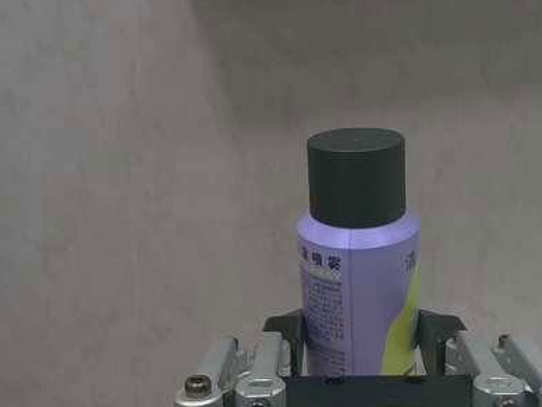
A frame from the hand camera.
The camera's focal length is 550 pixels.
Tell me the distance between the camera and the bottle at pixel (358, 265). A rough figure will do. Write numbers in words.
seventeen centimetres

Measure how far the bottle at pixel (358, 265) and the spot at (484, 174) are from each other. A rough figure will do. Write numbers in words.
thirty-three centimetres

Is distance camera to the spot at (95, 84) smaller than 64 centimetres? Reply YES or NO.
YES

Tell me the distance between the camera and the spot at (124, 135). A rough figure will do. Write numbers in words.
forty-seven centimetres

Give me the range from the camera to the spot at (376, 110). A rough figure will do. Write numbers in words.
forty-five centimetres

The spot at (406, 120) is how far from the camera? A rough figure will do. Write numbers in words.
forty-five centimetres

